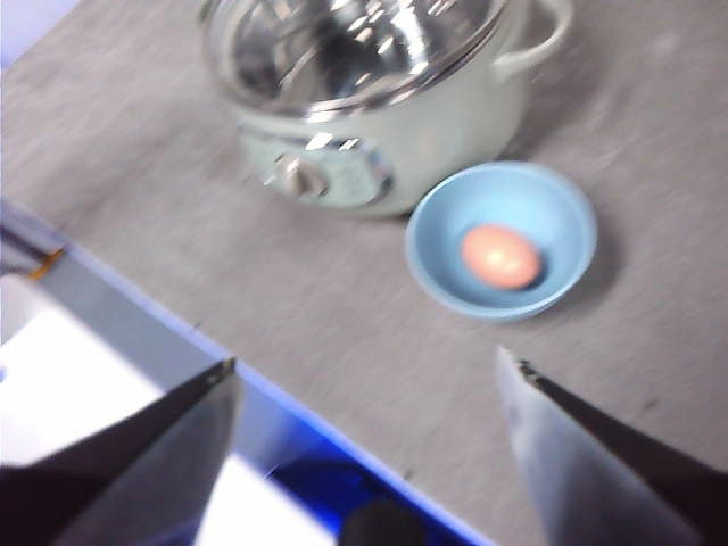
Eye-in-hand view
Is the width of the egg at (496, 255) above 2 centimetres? Yes
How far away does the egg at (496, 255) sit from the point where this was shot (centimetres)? 35.9 centimetres
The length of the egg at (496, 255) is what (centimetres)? 5.8 centimetres
